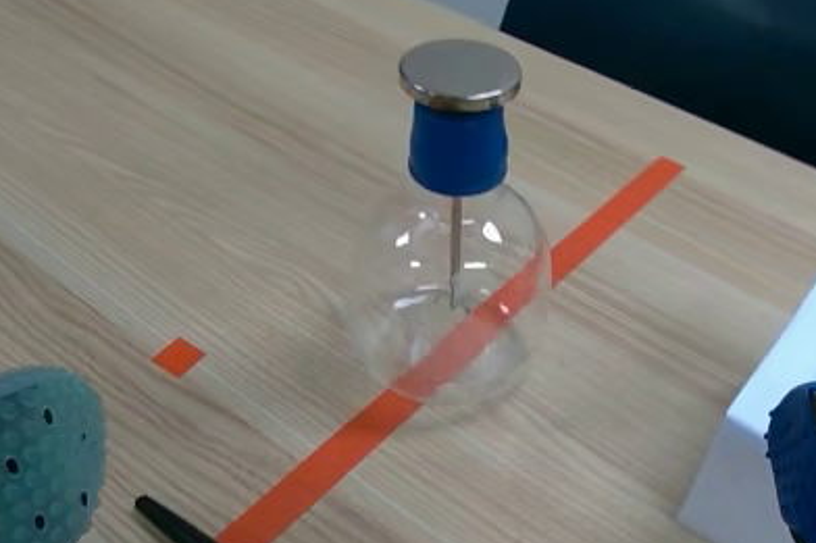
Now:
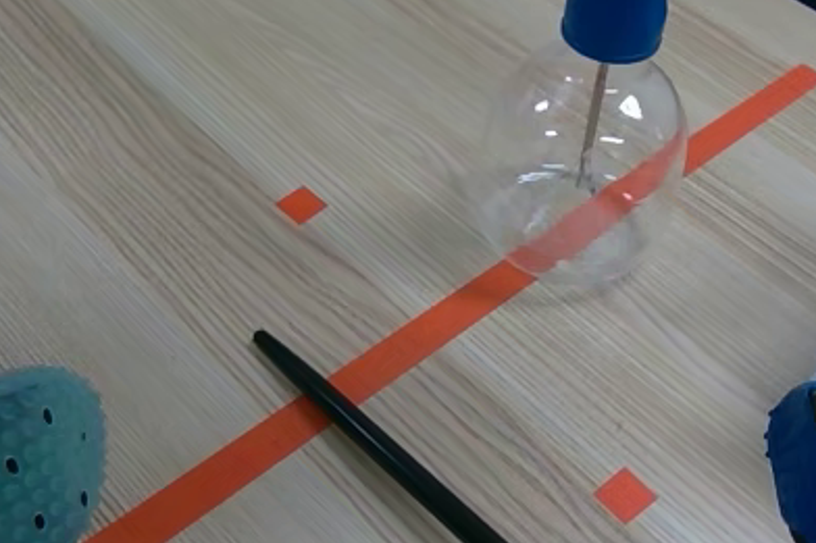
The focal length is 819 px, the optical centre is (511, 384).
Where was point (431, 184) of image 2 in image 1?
[310, 319]
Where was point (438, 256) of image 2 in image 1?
[321, 393]
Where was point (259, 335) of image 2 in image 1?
[141, 502]
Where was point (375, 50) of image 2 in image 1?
[244, 190]
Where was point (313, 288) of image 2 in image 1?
[195, 442]
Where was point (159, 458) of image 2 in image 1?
out of view
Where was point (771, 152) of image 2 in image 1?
[641, 246]
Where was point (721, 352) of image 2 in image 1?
[612, 454]
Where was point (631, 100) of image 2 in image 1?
[489, 226]
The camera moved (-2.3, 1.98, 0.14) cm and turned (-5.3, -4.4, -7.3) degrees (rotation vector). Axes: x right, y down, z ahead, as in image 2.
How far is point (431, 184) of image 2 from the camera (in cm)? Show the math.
Same point in image 1: (310, 319)
Lens distortion: small
Without the rotation = (310, 319) rotated by (5.3, 4.4, 7.3) degrees = (388, 223)
Disparity in x = 388 - 431 = -43 px
Pixels from centre = 388 - 511 = -123 px
Depth = (focal length × move right - pixels from centre × move ahead) / disparity = (819 × (-2.3) - (-123) × 0.14) / (-43) = (-1883.7 - (-17.22)) / (-43) = -1866.48 / (-43) = 43.4 cm
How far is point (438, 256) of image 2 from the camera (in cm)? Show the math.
Same point in image 1: (321, 393)
Lens distortion: small
Without the rotation = (321, 393) rotated by (5.3, 4.4, 7.3) degrees = (391, 298)
Disparity in x = 391 - 438 = -47 px
Pixels from centre = 391 - 511 = -120 px
Depth = (focal length × move right - pixels from centre × move ahead) / disparity = (819 × (-2.3) - (-120) × 0.14) / (-47) = (-1883.7 - (-16.8)) / (-47) = -1866.9 / (-47) = 39.7 cm
